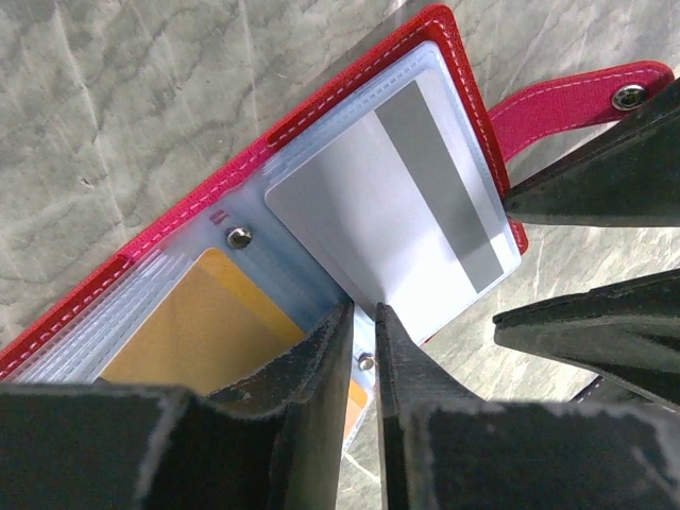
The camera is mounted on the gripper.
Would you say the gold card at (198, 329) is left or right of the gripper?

left

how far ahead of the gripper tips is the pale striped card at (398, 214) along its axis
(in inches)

0.5

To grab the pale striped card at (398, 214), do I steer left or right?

right

